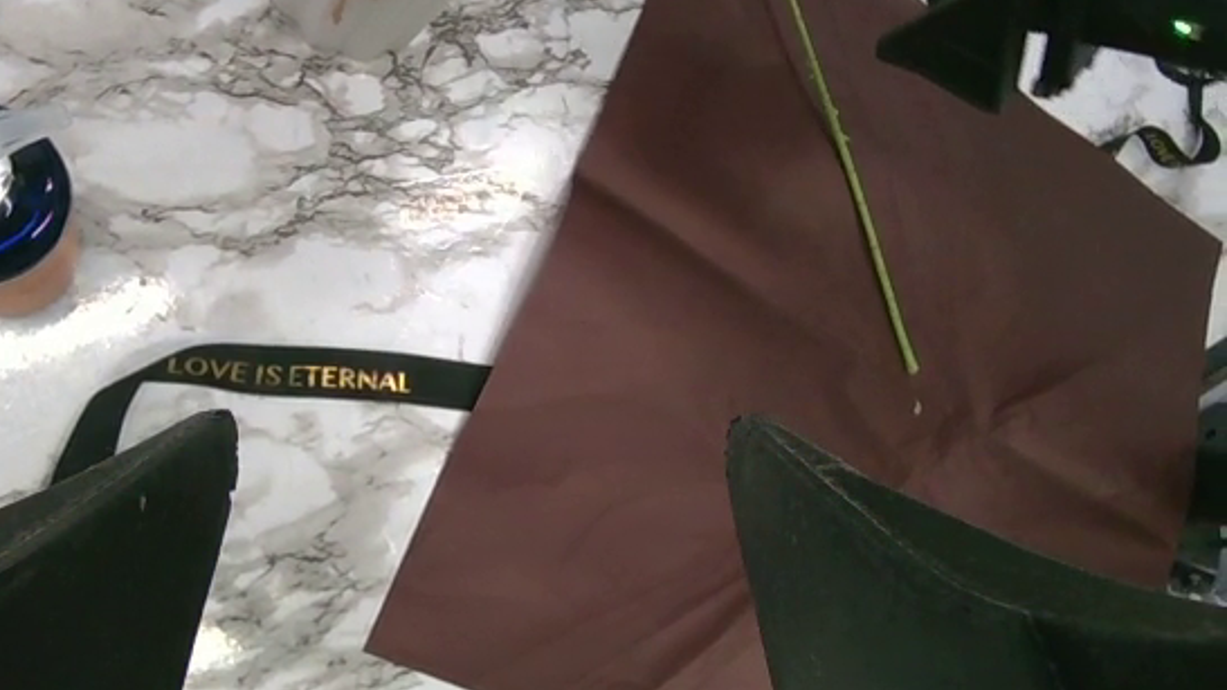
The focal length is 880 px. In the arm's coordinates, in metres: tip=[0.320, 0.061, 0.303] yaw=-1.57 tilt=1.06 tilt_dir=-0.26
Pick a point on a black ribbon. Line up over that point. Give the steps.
Black ribbon: at (230, 367)
Spot straight below the gripper: (246, 436)
Error right in the picture ≈ -0.010 m
Error up in the picture ≈ 0.031 m
Picture right, in the arm's axes = (cos(yaw), sin(yaw)) = (cos(-1.57), sin(-1.57)) = (0.001, -1.000)
Picture up, in the arm's axes = (-sin(yaw), cos(yaw)) = (1.000, 0.001)
Move = error right × picture right + error up × picture up = -0.010 × (0.001, -1.000) + 0.031 × (1.000, 0.001) = (0.031, 0.010) m
Target = tip + move = (0.320, 0.061) + (0.031, 0.010) = (0.351, 0.071) m
Length of the move = √(0.031² + 0.010²) = 0.033 m
Lined up before the move (within 0.02 m)? 0.033 ≥ 0.02, so no
